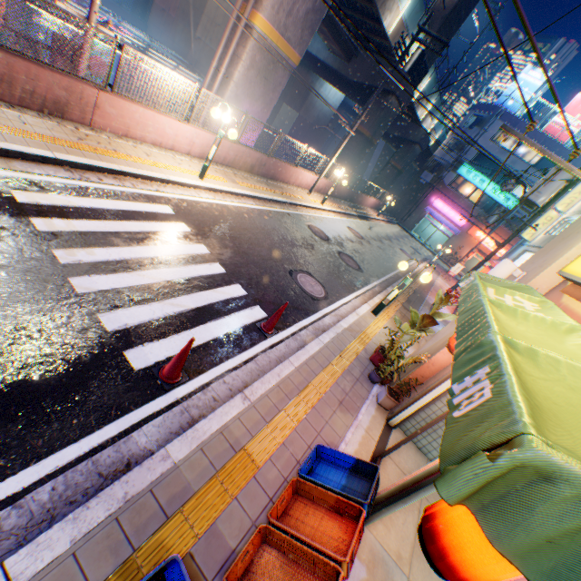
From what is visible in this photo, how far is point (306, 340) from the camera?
6.79 meters

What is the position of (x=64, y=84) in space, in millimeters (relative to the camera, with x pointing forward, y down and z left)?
(6883, -4872, 5345)

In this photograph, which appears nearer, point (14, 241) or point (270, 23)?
point (14, 241)

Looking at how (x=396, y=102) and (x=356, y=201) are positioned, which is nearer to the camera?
(x=396, y=102)

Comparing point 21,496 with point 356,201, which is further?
point 356,201

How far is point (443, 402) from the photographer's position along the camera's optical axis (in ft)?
18.2

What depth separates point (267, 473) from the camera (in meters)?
3.76

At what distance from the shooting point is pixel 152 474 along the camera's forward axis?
120 inches

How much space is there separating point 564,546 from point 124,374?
4.26m

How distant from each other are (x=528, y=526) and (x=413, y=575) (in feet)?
14.4

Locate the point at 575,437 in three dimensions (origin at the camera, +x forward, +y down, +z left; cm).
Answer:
(111, 56, -109)

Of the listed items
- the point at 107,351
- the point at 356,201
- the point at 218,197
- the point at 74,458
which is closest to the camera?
the point at 74,458

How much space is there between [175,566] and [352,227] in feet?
63.5

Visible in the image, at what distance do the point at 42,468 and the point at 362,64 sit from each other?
2706 cm

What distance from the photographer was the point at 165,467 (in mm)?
3156

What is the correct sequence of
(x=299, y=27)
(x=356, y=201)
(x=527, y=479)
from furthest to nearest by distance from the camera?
(x=356, y=201) → (x=299, y=27) → (x=527, y=479)

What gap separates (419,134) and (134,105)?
107 feet

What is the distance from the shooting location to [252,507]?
3.37 m

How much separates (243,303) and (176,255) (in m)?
1.80

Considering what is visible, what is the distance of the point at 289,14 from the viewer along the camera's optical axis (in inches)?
440

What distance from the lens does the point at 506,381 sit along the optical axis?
128 cm

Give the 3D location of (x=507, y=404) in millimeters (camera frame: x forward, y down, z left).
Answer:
(1131, 444, -843)

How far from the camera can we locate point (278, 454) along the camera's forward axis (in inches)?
159
